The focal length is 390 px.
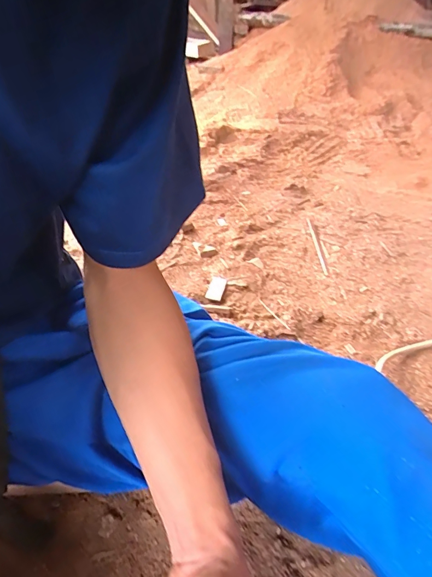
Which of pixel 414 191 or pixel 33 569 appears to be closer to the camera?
pixel 33 569

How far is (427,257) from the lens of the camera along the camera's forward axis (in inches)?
33.89

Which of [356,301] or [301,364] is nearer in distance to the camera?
[301,364]

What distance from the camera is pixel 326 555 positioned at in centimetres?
40.5

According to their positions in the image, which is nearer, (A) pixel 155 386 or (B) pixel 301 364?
(A) pixel 155 386

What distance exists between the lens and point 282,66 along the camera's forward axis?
1946 mm

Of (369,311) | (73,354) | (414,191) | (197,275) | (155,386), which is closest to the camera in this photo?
(155,386)

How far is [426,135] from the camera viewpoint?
4.919ft

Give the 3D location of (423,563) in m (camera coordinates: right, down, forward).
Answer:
(0.160, 0.212, 0.298)

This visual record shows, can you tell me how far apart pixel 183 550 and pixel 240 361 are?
15.5cm

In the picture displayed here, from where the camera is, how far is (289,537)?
41.7 centimetres

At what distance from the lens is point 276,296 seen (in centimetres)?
73.3

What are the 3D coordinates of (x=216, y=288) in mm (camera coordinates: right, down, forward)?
(1, -1, 745)

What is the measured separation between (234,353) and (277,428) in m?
0.078

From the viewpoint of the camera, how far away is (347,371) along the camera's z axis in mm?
361

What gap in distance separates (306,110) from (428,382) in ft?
4.813

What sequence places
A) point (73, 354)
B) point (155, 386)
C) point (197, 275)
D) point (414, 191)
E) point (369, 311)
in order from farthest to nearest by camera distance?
point (414, 191) → point (197, 275) → point (369, 311) → point (73, 354) → point (155, 386)

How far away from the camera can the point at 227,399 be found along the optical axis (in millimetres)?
349

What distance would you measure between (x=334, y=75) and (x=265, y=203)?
44.06 inches

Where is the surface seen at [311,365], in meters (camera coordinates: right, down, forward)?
(0.090, 0.072, 0.363)

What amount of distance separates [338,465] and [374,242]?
2.236 ft

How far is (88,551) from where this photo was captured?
402 mm

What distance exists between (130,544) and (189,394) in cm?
22.0
